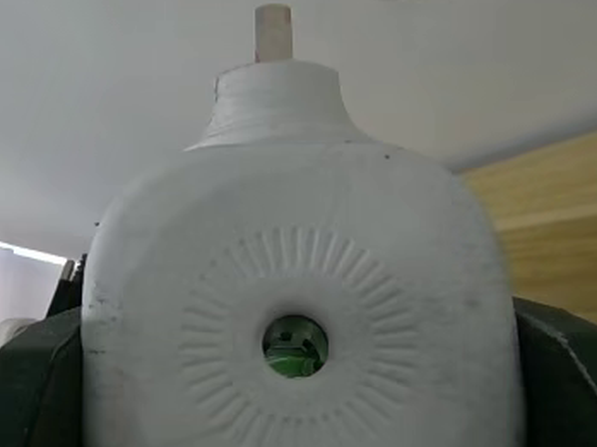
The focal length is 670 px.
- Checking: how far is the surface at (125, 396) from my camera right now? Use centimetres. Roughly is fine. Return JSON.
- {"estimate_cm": 8}
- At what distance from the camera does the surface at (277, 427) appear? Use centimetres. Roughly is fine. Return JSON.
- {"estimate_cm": 8}
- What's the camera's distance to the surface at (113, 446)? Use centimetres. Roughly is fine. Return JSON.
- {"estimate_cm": 8}
